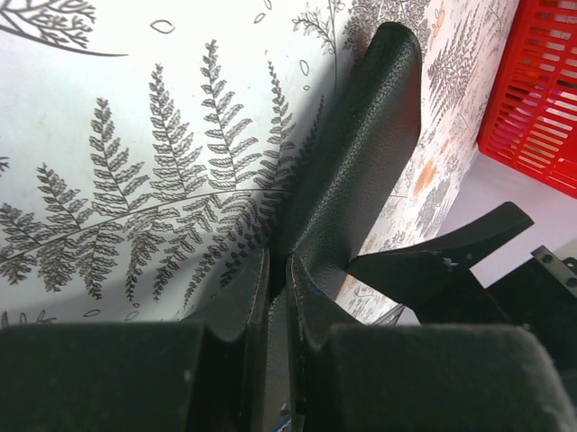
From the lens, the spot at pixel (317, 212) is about 150mm away.
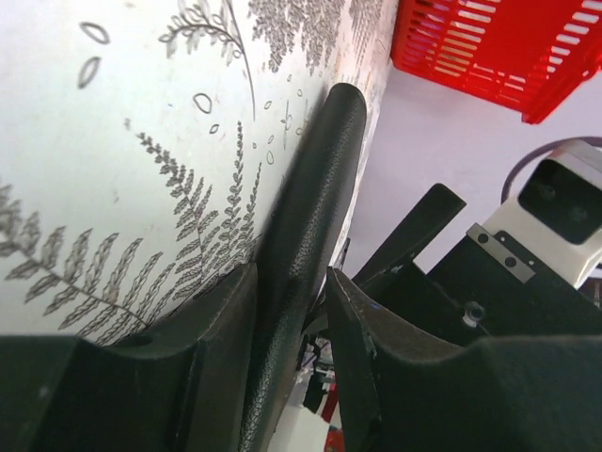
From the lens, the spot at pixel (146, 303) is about 84mm away.
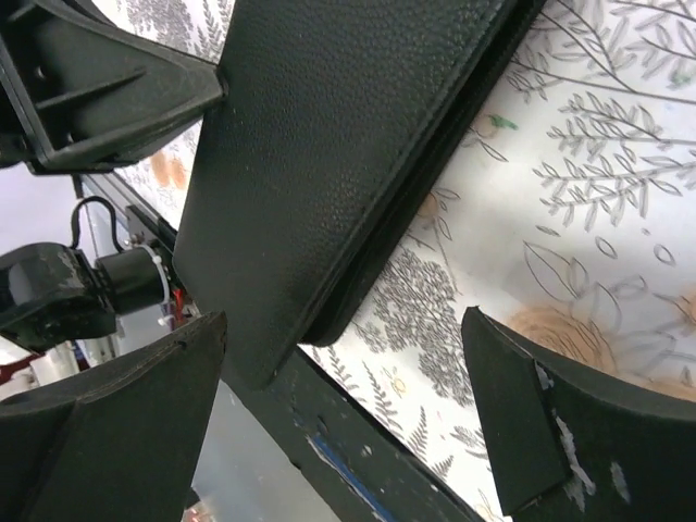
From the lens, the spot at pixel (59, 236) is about 653mm away.
